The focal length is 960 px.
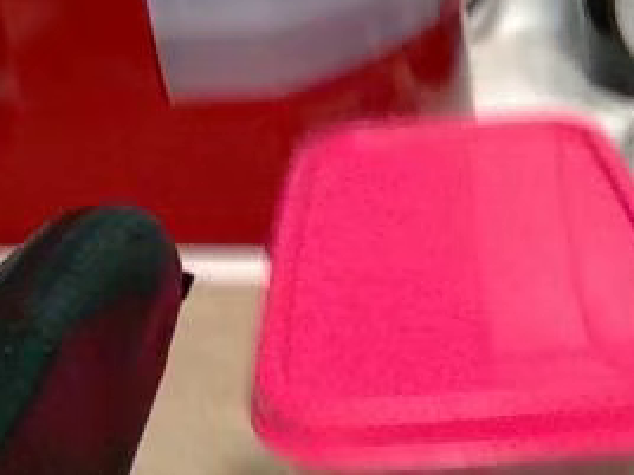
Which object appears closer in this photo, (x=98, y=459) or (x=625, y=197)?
(x=98, y=459)

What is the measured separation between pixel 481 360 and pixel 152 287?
0.160ft

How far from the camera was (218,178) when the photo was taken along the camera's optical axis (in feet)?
0.897

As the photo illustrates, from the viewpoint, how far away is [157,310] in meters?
0.095

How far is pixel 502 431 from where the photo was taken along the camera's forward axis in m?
0.115

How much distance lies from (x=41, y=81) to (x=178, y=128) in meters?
0.041

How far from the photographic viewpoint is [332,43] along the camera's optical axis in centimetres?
26.4

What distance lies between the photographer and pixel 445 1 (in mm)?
310

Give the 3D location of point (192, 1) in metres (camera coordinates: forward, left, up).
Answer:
(0.251, 0.032, 0.062)

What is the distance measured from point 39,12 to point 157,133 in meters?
0.045

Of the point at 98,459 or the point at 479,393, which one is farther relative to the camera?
the point at 479,393

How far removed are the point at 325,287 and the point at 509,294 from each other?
0.090ft

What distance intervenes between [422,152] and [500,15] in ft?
0.891

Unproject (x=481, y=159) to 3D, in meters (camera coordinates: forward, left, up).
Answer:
(0.170, -0.029, 0.014)

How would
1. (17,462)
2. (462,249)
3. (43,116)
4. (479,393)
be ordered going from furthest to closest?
1. (43,116)
2. (462,249)
3. (479,393)
4. (17,462)

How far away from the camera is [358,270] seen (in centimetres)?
14.5

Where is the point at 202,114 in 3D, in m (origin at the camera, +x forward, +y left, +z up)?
(0.265, 0.031, 0.034)

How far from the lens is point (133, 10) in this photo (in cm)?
25.5

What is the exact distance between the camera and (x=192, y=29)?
10.04 inches

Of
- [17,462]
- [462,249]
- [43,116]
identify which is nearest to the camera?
[17,462]

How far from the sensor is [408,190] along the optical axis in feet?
0.540

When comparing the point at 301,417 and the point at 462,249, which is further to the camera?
the point at 462,249

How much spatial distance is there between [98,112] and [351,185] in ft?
0.410
